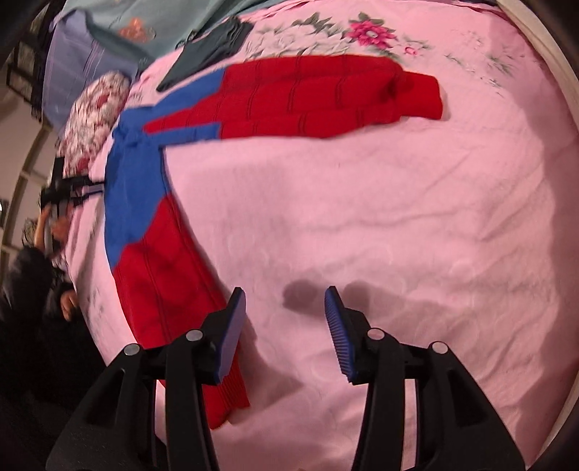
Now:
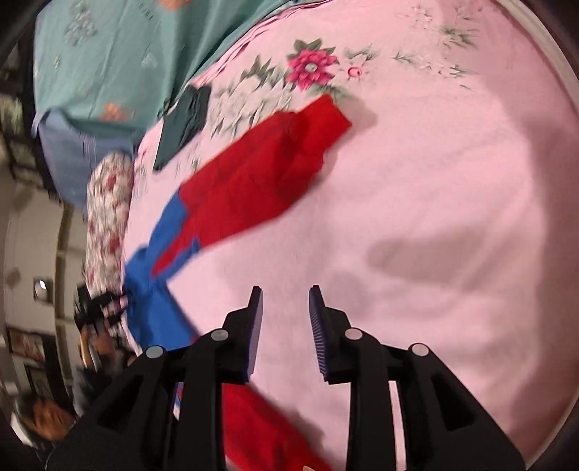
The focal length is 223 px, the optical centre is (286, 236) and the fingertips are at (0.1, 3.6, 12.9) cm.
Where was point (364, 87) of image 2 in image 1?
[419, 63]
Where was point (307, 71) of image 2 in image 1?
[368, 35]
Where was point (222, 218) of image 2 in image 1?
[268, 113]
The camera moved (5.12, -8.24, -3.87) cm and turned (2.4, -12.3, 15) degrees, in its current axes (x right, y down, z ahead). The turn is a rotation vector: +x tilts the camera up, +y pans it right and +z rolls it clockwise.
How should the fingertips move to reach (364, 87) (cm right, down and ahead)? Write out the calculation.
Same point in image 1: (419, 63)
Lens distortion: too large to triangulate
Depth by eye ~ 18.3 cm
Right of the camera ~ 8.1 cm
Down from the camera ~ -15.4 cm
Offset = (right, down, depth) - fingertips = (8.1, -15.4, 18.3) - (0.1, 3.6, 12.9) = (8.0, -19.0, 5.4) cm
Would closing now pinch that exact spot? no
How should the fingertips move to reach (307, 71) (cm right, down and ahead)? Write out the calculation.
Same point in image 1: (368, 35)
Lens distortion: too large to triangulate
Depth by eye ~ 22.4 cm
Right of the camera ~ 2.6 cm
Down from the camera ~ -20.7 cm
Offset = (right, down, depth) - fingertips = (2.6, -20.7, 22.4) - (0.1, 3.6, 12.9) = (2.5, -24.3, 9.5) cm
Would closing now pinch that exact spot? no
